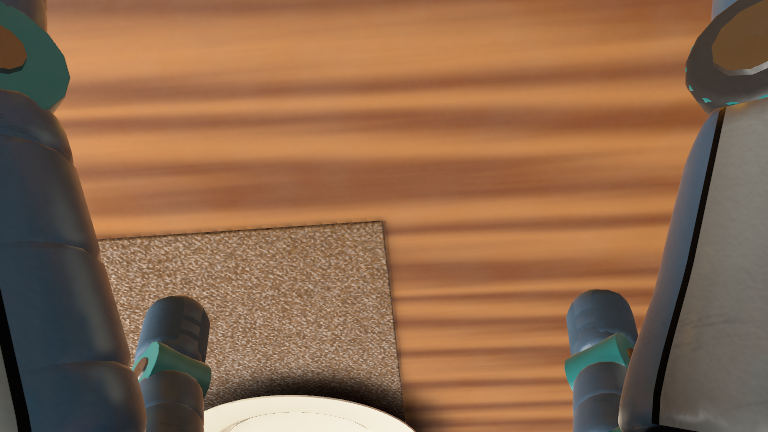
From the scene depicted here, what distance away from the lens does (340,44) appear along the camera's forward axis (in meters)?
0.370

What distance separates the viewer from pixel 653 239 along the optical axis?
0.480m

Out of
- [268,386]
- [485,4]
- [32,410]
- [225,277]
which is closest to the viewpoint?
[32,410]

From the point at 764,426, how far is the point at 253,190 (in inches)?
16.45

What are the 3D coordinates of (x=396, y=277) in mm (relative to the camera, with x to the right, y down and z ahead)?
(10, 48, 506)

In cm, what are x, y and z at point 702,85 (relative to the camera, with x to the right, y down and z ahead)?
(3.1, -1.3, 6.2)

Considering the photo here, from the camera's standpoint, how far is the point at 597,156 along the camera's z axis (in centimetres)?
42.7

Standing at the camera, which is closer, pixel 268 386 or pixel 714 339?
pixel 714 339

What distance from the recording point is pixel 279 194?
1.464 ft

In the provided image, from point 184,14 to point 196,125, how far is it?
74 millimetres

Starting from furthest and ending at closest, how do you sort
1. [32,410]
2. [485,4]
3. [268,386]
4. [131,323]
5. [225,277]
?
[268,386] > [131,323] > [225,277] > [485,4] > [32,410]

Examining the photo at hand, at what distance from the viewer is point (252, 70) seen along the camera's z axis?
0.381 m

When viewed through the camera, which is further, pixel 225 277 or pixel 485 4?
pixel 225 277

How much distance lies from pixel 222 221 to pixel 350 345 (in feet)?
0.557

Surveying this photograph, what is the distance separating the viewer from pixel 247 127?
408 mm

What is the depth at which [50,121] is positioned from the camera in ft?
0.197

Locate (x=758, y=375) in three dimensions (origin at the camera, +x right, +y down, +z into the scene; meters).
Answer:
(0.026, 0.011, 0.045)

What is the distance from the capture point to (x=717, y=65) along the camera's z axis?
0.202 feet

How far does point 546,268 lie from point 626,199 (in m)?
0.083

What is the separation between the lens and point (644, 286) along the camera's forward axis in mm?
517

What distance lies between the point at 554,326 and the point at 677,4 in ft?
0.944

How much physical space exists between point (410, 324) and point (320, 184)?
16.9cm

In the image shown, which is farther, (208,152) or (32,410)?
(208,152)
